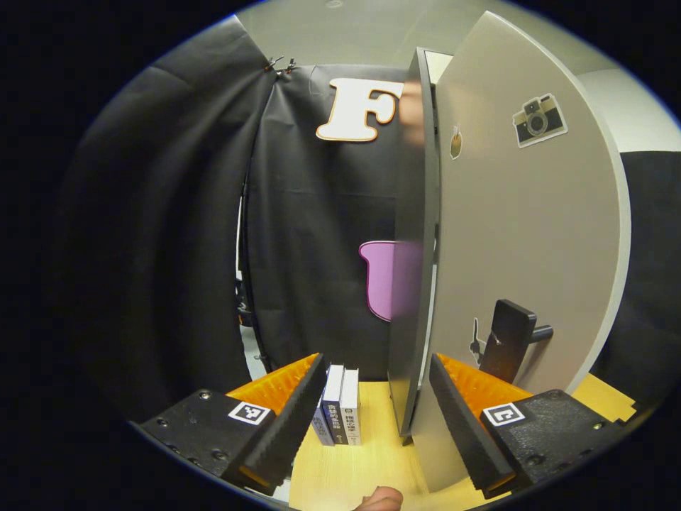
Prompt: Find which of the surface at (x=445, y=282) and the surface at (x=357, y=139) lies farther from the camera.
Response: The surface at (x=357, y=139).

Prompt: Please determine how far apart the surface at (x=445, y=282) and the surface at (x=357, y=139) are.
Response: Approximately 52.5 centimeters.

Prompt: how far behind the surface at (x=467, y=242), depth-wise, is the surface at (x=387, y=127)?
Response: Approximately 35.7 centimeters.

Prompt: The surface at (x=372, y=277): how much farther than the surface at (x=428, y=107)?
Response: Approximately 38.6 centimeters.

